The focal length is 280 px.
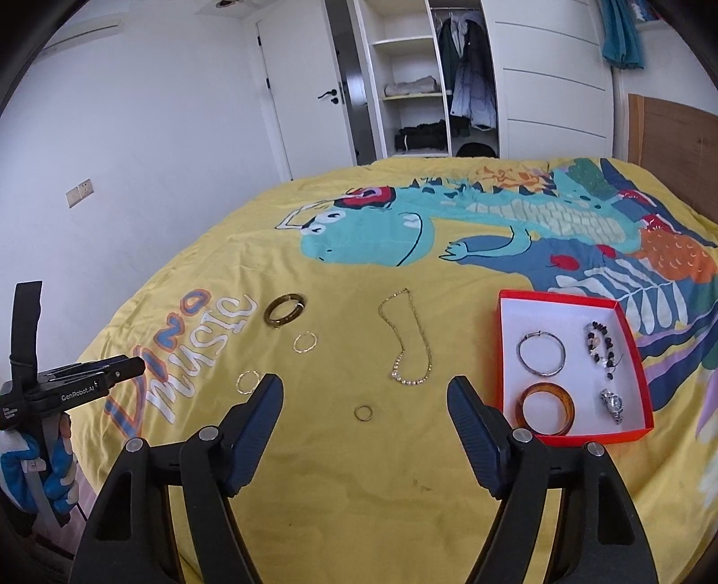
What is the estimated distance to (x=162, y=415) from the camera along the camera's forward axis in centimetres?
30.5

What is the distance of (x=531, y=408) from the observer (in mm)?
255

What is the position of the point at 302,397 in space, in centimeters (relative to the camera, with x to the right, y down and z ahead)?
(-7.9, 11.4, 32.9)

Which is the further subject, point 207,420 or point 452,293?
point 452,293

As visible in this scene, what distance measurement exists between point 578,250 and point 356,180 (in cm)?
82.2

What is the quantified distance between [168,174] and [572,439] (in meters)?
2.074

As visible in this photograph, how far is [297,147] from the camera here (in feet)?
6.592

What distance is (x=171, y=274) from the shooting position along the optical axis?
0.699m

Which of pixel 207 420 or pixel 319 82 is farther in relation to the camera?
pixel 319 82

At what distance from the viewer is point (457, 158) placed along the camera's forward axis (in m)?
1.041

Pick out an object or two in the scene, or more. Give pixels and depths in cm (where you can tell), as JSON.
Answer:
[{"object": "dark brown bangle", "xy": [286, 310]}, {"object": "silver hoop", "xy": [540, 354]}, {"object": "gold necklace", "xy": [405, 342]}, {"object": "red box", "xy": [502, 342], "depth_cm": 29.0}, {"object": "small gold ring", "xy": [363, 412]}, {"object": "wooden headboard", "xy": [672, 135]}]

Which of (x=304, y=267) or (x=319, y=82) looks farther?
(x=319, y=82)

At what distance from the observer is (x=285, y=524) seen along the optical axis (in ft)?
0.662

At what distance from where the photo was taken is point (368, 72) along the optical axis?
3.653ft

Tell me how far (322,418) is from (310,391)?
0.043m

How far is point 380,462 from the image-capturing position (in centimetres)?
24.9

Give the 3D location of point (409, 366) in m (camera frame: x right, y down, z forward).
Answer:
(0.055, 0.075, 0.337)
